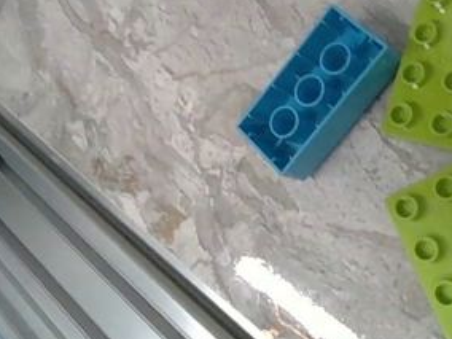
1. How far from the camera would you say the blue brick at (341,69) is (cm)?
24.9 centimetres
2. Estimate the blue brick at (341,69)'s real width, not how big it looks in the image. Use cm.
3.6 centimetres
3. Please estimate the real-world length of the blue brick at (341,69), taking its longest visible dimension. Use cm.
6.3 centimetres
